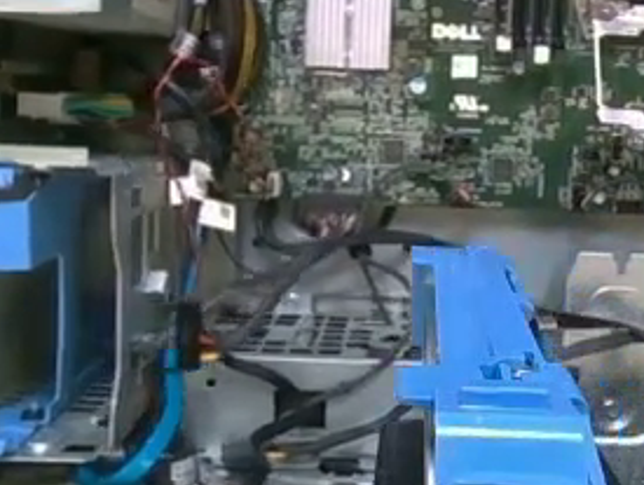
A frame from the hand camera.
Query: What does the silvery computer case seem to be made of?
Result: Metal
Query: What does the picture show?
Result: The picture shows the inside of a computer, with a green circuit board, bundled cables and blue parts in a metal case.
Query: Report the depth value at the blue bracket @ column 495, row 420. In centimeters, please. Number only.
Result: 12.4
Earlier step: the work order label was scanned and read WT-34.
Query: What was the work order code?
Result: WT-34
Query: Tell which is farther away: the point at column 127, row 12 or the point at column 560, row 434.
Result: point at column 127, row 12
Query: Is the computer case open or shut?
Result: The computer case is open.
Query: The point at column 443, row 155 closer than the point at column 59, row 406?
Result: no
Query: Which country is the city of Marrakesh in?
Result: Marrakesh is in Morocco.
